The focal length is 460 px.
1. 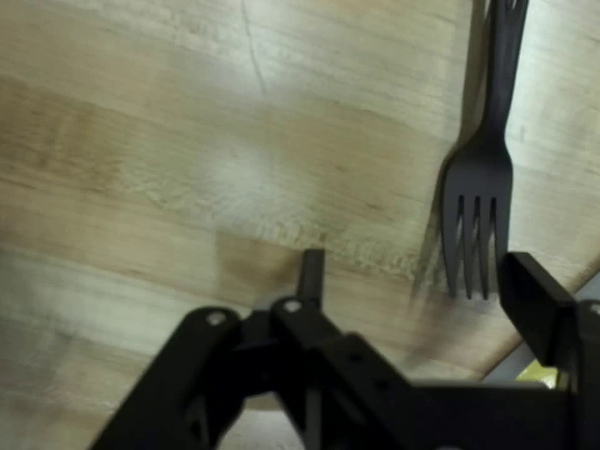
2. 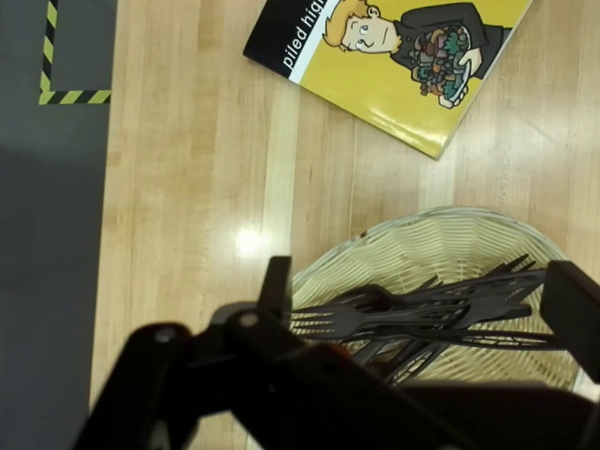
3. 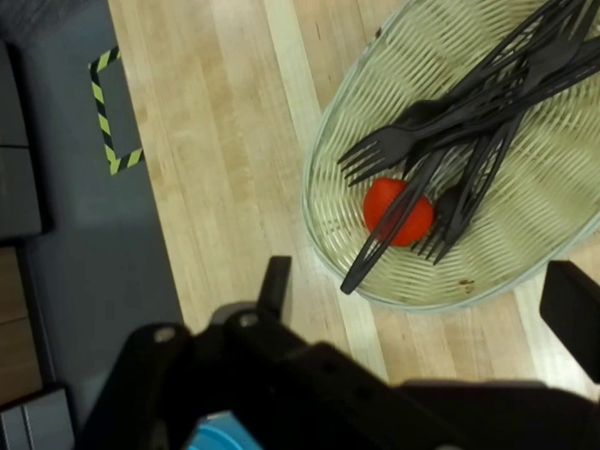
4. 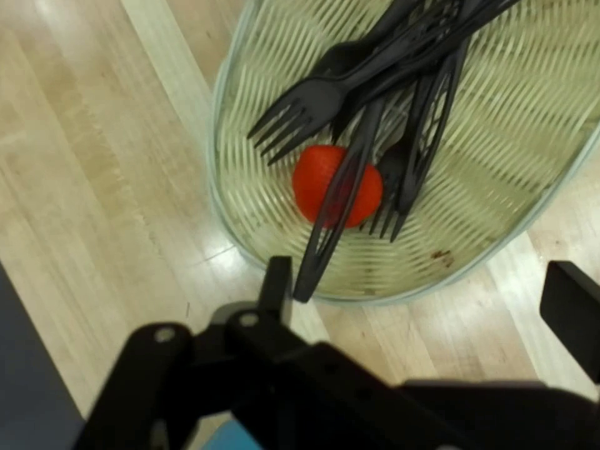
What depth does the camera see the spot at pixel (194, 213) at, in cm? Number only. 30.7
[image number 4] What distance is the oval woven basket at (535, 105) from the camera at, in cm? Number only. 21.4
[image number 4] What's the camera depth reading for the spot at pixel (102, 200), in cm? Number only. 32.4
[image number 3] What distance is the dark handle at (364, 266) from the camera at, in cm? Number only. 27.0
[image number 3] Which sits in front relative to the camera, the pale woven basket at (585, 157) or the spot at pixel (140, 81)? pale woven basket at (585, 157)
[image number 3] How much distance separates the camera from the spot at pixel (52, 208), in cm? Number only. 229.8
